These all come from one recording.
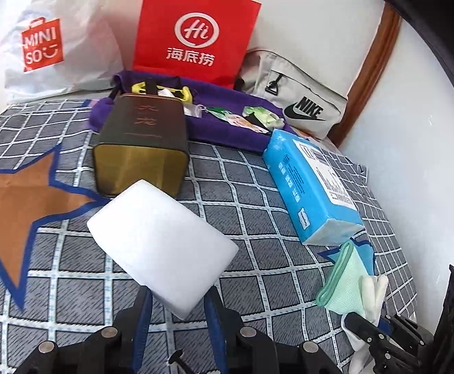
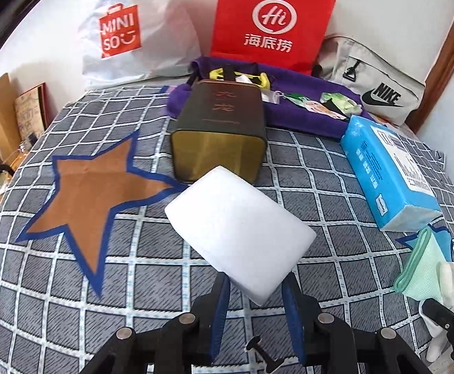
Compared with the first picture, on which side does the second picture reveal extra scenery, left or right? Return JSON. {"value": "left"}
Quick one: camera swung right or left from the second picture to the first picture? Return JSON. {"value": "right"}
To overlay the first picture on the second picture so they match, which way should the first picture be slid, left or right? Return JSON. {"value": "right"}
